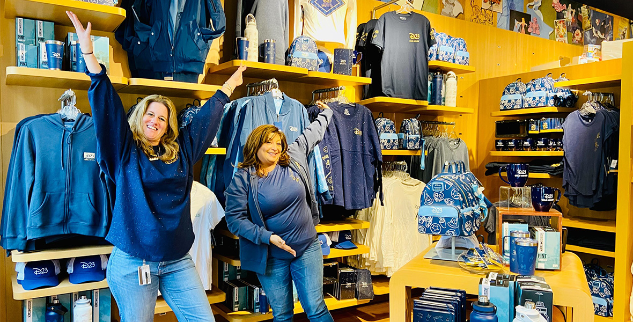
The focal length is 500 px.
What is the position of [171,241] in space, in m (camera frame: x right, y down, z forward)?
(-0.68, 0.38, 2.37)

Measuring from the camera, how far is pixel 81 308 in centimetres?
299

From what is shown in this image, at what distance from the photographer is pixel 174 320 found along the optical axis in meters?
3.67

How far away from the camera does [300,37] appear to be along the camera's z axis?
397 cm

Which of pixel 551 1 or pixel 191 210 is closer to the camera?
pixel 191 210

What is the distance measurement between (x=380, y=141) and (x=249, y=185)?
1898 millimetres

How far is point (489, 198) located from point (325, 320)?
3459mm

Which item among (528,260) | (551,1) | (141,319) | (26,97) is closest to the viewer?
(528,260)

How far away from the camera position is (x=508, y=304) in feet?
5.71

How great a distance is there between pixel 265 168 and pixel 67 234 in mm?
1201

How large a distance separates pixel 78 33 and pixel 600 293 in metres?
4.69

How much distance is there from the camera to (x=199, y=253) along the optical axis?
11.0ft

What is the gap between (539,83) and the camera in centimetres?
518

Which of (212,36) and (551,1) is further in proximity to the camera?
(551,1)

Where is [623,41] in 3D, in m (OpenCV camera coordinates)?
(2.91, -1.14, 4.78)

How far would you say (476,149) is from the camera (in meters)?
5.92

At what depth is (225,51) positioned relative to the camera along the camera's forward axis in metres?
3.96

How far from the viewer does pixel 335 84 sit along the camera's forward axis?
4.42 meters

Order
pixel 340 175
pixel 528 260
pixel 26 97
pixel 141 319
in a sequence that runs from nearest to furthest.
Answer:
1. pixel 528 260
2. pixel 141 319
3. pixel 26 97
4. pixel 340 175

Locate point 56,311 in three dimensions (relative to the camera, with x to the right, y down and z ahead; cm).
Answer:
(-153, 89, 297)

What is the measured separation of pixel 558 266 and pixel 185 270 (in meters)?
1.68

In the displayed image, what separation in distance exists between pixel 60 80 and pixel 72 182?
0.63 metres

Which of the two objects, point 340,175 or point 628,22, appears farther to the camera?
point 628,22
